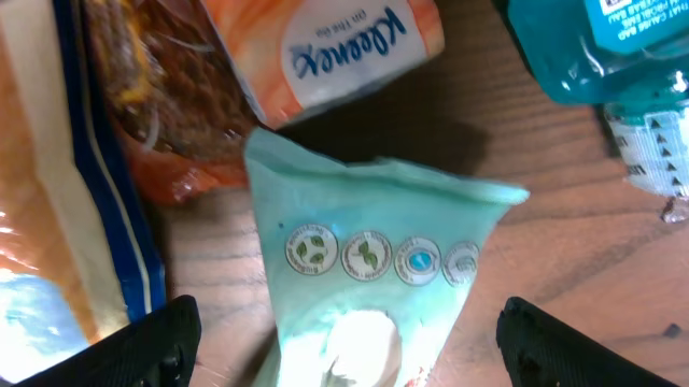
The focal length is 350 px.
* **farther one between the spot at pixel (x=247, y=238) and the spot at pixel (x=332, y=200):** the spot at pixel (x=247, y=238)
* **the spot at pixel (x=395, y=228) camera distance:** 9.7 cm
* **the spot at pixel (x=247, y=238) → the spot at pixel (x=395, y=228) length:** 5.5 cm
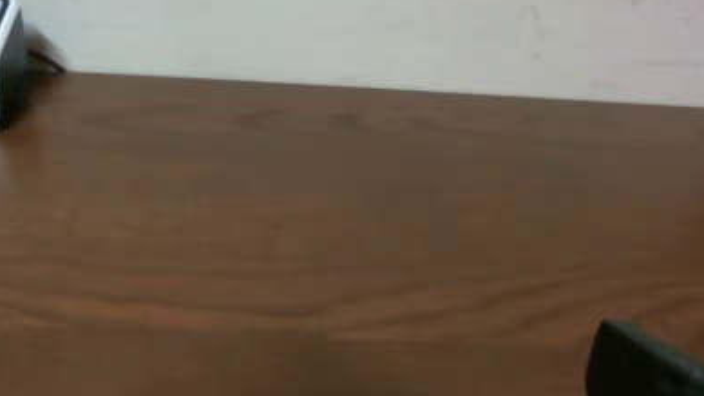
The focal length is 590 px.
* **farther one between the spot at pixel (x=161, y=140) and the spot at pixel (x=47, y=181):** the spot at pixel (x=161, y=140)
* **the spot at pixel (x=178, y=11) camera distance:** 54.1 cm
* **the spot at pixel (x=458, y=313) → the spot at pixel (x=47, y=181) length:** 29.2 cm
